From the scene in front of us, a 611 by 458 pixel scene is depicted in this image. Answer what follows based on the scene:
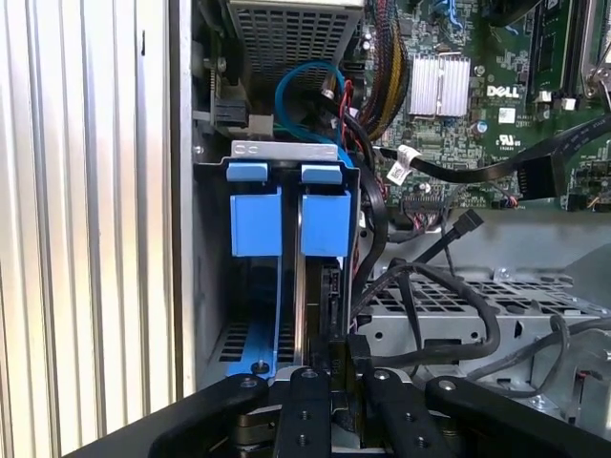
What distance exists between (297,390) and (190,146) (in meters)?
0.094

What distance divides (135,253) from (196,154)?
195 mm

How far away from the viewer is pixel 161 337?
12.74 inches

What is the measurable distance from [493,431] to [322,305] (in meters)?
0.087

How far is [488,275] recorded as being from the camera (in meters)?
0.325

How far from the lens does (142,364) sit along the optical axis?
0.325 metres

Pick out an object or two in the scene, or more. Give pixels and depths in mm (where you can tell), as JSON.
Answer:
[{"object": "perforated grey cage", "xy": [458, 299]}, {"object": "motherboard", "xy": [477, 125], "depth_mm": 289}, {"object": "case wall", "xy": [182, 239], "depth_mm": 145}, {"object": "blue cable", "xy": [305, 86]}, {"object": "disk", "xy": [325, 224], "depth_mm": 160}]

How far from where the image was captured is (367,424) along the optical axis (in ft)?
0.353

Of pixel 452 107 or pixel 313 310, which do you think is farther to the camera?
pixel 452 107

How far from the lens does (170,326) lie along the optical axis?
32.3cm

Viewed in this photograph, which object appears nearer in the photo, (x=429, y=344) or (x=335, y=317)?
(x=335, y=317)

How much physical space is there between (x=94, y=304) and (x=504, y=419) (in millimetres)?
318

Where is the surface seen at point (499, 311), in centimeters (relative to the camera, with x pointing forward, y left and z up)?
(23.9, -12.4, -5.0)

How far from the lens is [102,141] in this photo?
0.982 ft

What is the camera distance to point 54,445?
327 millimetres

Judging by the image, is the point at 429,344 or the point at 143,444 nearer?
the point at 143,444

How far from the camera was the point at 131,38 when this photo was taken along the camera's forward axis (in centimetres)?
29.3

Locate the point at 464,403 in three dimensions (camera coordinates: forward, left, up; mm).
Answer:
(102, -43, -47)
